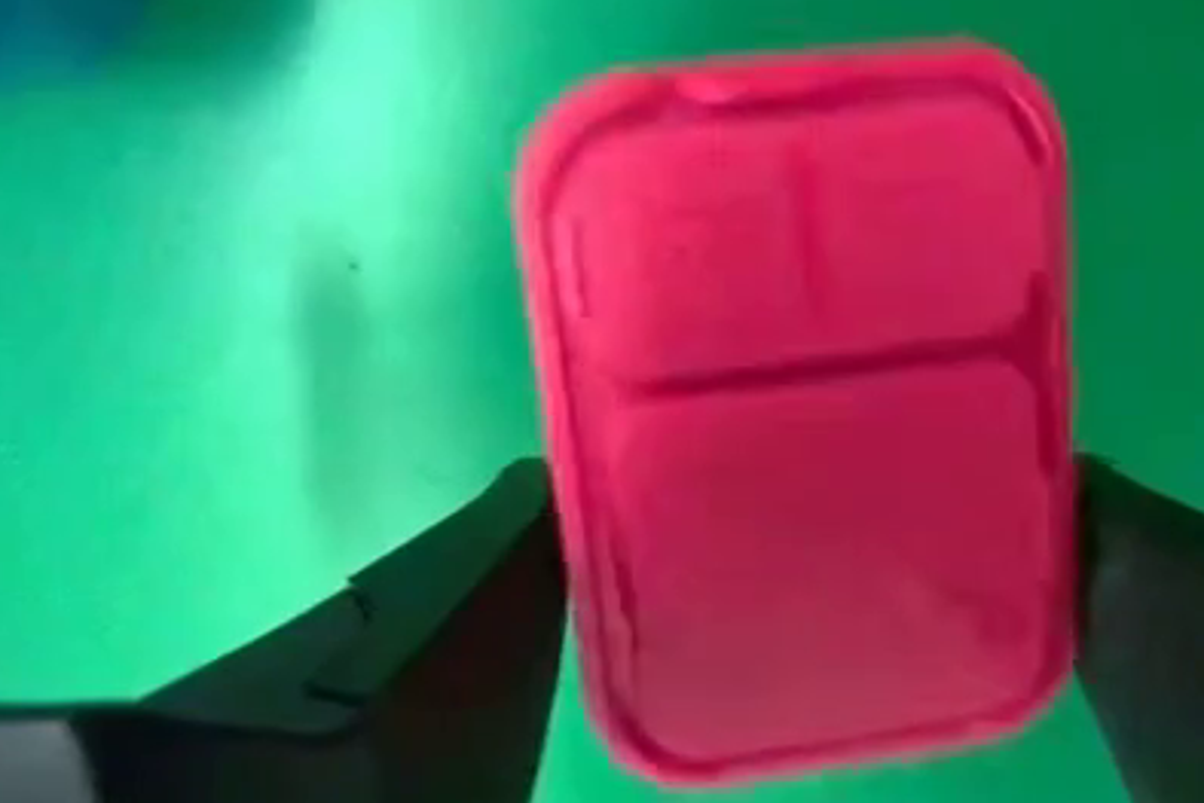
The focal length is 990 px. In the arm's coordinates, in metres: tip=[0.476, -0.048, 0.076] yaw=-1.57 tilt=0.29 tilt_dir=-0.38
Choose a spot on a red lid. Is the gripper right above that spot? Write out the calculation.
Red lid: at (789, 212)
Spot straight below the gripper: (806, 511)
Offset right in the image ~ -0.006 m
Offset up in the image ~ 0.031 m
Image right, in the arm's axes = (cos(yaw), sin(yaw)) = (cos(-1.57), sin(-1.57)) = (0.001, -1.000)
Image up, in the arm's axes = (-sin(yaw), cos(yaw)) = (1.000, 0.001)
Move = offset right * image right + offset up * image up = -0.006 * (0.001, -1.000) + 0.031 * (1.000, 0.001) = (0.031, 0.006) m
Goal = tip + move = (0.476, -0.048) + (0.031, 0.006) = (0.507, -0.042) m
Length of the move = sqrt(0.031**2 + 0.006**2) = 0.032 m
Lined up (within 0.02 m)? 0.032 >= 0.02, so no
